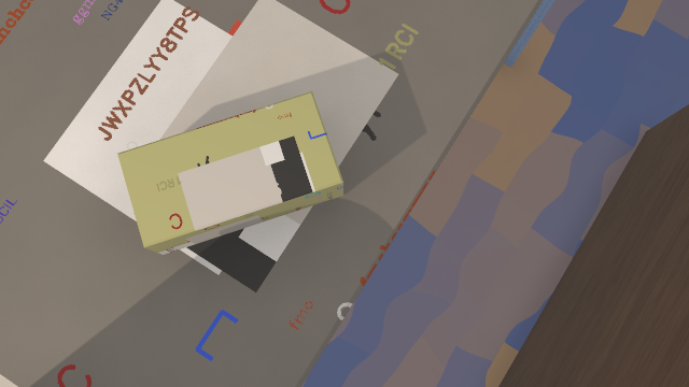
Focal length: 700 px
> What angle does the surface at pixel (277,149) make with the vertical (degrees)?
roughly 90 deg
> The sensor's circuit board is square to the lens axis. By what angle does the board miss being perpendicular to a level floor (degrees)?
roughly 80 deg
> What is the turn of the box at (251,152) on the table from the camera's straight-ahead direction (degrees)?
roughly 72 deg
